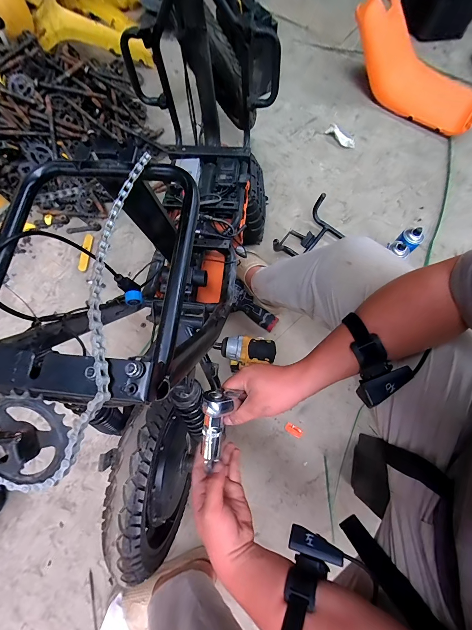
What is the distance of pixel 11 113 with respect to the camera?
3.057 ft

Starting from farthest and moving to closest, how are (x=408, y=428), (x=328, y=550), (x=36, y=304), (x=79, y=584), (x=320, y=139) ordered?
(x=320, y=139)
(x=36, y=304)
(x=79, y=584)
(x=408, y=428)
(x=328, y=550)

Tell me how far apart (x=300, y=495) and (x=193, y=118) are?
104.0 centimetres

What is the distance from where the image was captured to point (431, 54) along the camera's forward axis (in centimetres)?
105.1

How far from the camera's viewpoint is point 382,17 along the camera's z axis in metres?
0.853

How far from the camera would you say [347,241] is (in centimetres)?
44.1

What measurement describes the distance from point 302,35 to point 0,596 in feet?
6.694

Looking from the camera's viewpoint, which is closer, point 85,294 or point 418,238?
point 418,238

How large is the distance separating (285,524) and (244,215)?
83.7 cm

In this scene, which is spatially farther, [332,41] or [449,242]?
[332,41]

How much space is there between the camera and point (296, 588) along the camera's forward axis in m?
0.302

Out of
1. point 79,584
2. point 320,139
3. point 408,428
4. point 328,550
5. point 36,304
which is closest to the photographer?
point 328,550

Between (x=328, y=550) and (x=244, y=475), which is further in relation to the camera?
(x=244, y=475)

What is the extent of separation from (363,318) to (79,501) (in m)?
0.851

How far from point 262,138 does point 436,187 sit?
2.239 ft

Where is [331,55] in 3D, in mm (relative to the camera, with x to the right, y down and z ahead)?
(388, -1045, 1091)

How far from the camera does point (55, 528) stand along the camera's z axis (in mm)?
711

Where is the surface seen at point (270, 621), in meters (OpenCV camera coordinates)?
(0.039, 0.344, 0.296)

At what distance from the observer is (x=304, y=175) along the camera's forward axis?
1.043 metres

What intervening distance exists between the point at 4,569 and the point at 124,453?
638mm

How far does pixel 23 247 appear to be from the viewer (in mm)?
997

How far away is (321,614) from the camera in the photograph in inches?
11.07

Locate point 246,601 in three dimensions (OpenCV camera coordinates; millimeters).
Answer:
(13, 336, 312)
